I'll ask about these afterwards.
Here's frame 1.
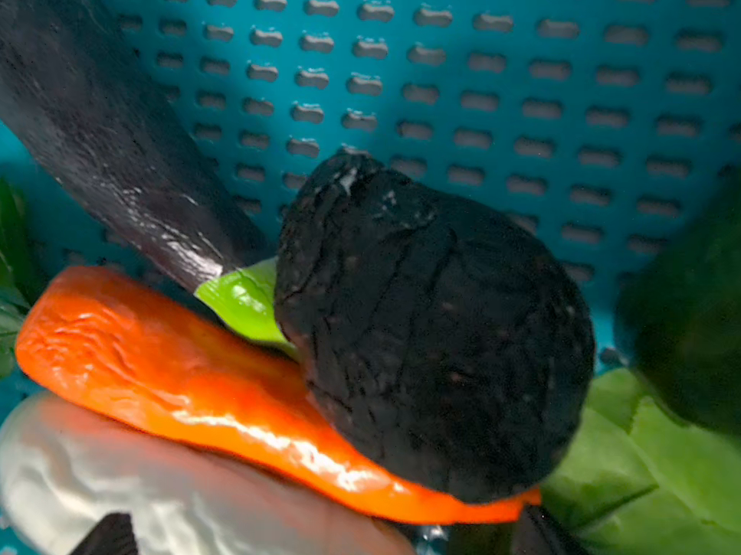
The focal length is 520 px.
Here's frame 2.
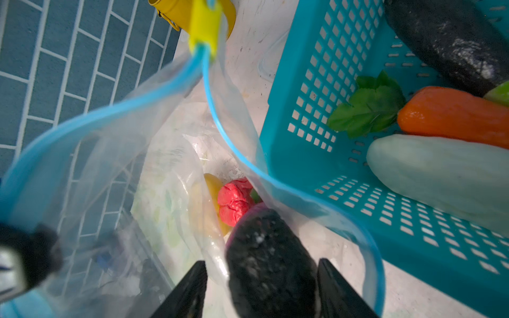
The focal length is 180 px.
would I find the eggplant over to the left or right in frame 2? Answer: right
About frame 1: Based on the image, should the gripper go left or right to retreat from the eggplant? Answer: right
